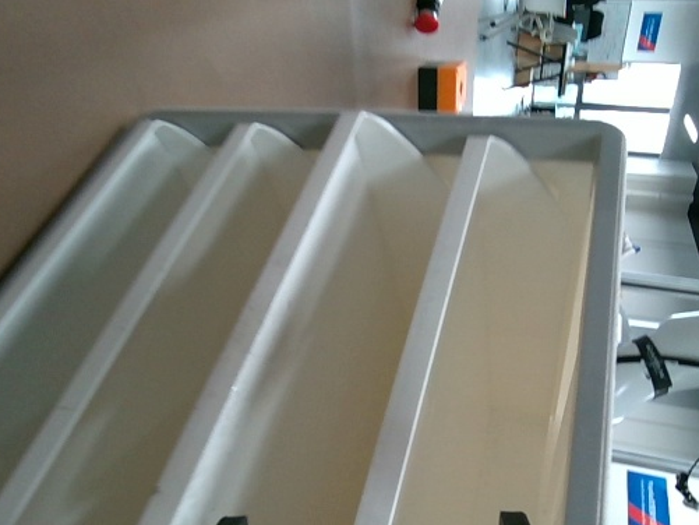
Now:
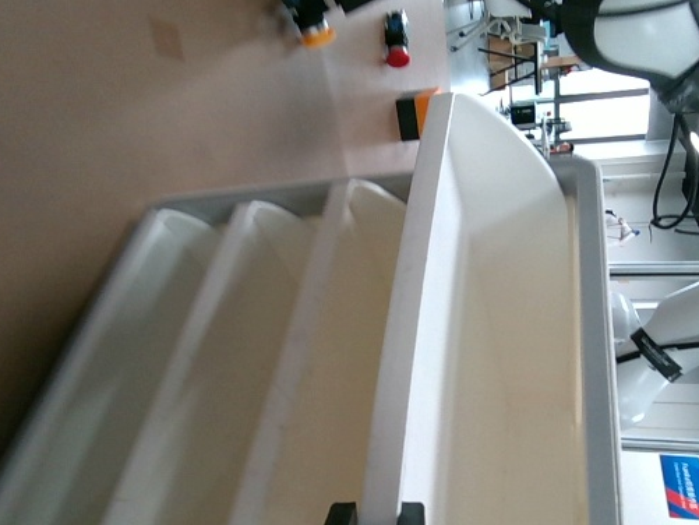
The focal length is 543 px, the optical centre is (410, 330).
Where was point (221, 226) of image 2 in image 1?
[215, 147]
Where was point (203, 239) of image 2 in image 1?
[194, 157]
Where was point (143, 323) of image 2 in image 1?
[117, 236]
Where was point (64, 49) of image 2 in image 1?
out of view
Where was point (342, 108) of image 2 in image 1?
[362, 62]
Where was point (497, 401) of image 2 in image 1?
[483, 371]
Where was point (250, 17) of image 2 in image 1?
out of view
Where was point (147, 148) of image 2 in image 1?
[147, 53]
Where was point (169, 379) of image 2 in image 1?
[135, 292]
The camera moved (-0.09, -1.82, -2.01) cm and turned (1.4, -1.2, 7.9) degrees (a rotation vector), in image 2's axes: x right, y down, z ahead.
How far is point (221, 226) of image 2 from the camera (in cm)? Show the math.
Match in image 1: (215, 147)
Lens distortion: small
With the camera's turn undone = (215, 147) rotated by (-1.4, 1.2, -7.9) degrees = (207, 190)
Shift in y = 190 - 226 = -36 px
Pixels from centre = 190 - 330 = -140 px
Depth = (focal length × move down - pixels from centre × move ahead) / shift = (543 × (-1.82) - (-140) × (-2.01)) / (-36) = (-988.26 - 281.4) / (-36) = -1269.66 / (-36) = 35.3 cm
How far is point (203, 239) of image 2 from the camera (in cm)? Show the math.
Match in image 1: (194, 157)
Lens distortion: small
With the camera's turn undone = (194, 157) rotated by (-1.4, 1.2, -7.9) degrees = (188, 203)
Shift in y = 203 - 239 = -36 px
Pixels from centre = 203 - 330 = -127 px
Depth = (focal length × move down - pixels from centre × move ahead) / shift = (543 × (-1.82) - (-127) × (-2.01)) / (-36) = (-988.26 - 255.27) / (-36) = -1243.53 / (-36) = 34.5 cm
